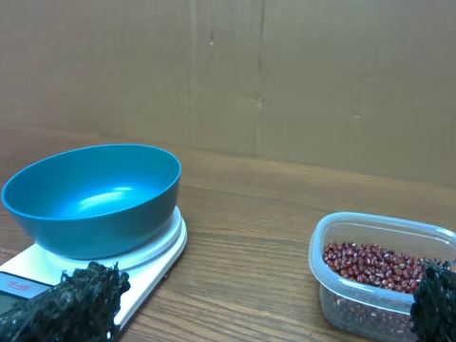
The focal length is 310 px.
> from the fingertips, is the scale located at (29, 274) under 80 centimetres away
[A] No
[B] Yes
[B] Yes
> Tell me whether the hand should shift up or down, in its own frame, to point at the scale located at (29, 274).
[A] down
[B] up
[A] down
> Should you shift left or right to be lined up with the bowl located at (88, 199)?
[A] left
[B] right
[A] left
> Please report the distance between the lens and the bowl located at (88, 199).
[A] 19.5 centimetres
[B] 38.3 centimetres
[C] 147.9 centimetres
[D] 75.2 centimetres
[B] 38.3 centimetres
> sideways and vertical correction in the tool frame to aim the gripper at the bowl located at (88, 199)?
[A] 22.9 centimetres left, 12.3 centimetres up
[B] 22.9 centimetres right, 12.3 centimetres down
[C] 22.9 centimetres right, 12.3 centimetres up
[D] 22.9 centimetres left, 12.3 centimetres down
[D] 22.9 centimetres left, 12.3 centimetres down
